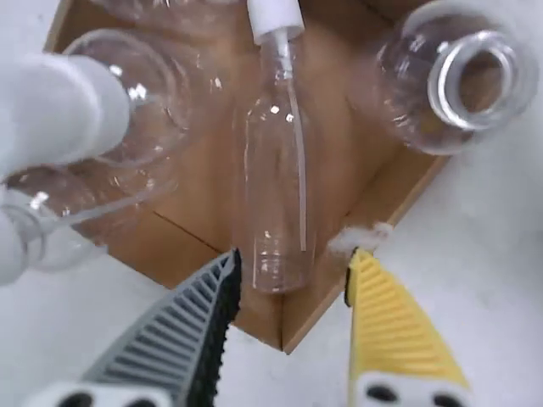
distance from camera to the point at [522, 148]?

0.197 m.

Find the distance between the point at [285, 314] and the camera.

0.203 m.

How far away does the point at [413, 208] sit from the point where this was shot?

0.208 m.

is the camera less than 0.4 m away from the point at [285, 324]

Yes.

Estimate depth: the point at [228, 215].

0.217 m.

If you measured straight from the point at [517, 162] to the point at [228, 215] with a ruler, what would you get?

0.155 m.

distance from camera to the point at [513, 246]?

0.210 m.

